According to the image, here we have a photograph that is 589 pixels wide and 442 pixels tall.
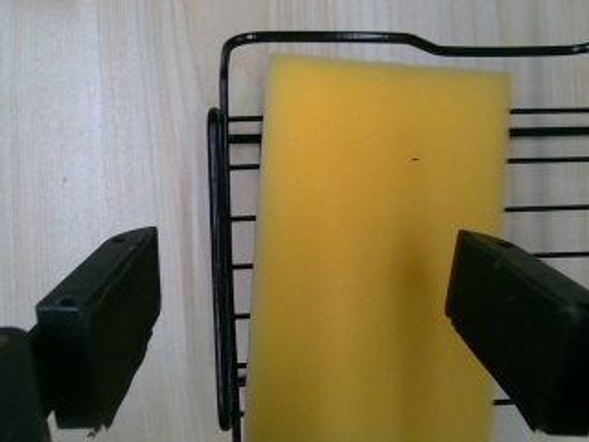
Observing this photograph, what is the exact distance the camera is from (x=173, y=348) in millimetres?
173

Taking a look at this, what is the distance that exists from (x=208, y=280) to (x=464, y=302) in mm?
115

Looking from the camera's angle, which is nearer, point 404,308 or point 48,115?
point 404,308

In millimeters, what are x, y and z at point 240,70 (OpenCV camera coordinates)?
(-24, -66, 176)

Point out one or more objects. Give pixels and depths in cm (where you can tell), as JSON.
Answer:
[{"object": "yellow sponge", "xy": [380, 249], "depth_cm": 11.9}, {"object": "wire rack", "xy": [219, 185]}]

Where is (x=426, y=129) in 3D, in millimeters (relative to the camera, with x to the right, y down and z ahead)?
(38, -27, 120)

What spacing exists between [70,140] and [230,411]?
130mm

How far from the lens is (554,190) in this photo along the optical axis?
0.19m

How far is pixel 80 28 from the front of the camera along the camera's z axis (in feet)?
0.55

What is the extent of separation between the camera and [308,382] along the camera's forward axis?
4.64 inches

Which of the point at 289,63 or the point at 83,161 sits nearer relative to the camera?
the point at 289,63

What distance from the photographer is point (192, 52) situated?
0.17 meters

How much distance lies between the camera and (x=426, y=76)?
120mm

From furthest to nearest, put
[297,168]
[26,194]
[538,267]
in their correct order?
1. [26,194]
2. [297,168]
3. [538,267]

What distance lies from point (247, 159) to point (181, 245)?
0.158ft

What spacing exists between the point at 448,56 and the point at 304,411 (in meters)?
0.16

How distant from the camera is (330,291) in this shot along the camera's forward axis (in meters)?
0.12

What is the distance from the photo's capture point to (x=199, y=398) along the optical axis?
174 mm
